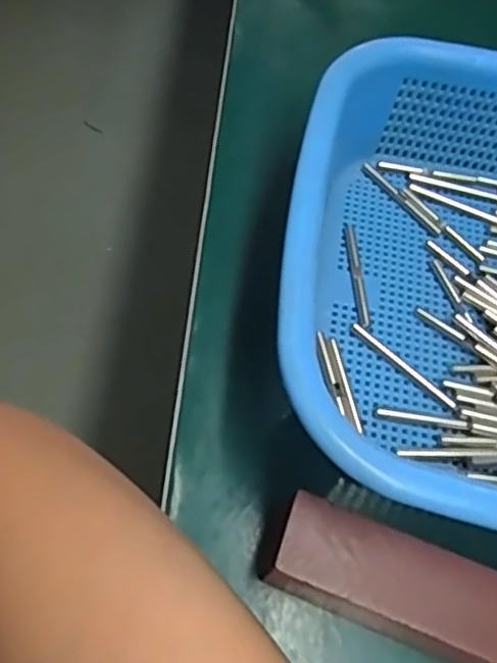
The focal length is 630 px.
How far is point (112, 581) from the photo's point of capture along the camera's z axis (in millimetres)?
204

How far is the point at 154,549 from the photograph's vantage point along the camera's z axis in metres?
0.21

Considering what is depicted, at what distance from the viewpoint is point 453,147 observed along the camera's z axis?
0.32 metres

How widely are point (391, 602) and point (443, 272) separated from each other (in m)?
0.15

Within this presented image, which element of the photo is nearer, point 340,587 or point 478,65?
point 340,587

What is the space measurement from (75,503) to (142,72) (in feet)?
5.03

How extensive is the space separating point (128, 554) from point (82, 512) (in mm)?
19

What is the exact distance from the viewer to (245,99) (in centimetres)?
34.1

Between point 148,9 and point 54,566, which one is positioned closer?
point 54,566

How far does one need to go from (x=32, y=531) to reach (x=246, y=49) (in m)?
0.29

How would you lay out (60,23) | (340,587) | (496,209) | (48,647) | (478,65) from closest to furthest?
1. (48,647)
2. (340,587)
3. (478,65)
4. (496,209)
5. (60,23)

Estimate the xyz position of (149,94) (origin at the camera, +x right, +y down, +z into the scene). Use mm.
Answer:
(-263, -631, 1578)

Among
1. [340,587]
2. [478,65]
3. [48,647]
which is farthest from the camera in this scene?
[478,65]

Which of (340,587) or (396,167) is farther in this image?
(396,167)

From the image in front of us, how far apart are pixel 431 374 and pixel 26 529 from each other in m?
0.17

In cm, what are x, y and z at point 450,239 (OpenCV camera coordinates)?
(10.3, -4.8, 31.5)

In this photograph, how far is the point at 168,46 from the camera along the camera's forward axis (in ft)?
5.07

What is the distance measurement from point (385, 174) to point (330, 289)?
0.257 feet

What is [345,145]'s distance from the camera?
0.30m

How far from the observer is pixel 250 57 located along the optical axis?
1.176 ft

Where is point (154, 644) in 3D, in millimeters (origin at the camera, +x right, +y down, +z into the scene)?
(-26, 84, 199)

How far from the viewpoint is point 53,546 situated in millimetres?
205

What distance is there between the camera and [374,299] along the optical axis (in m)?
0.30
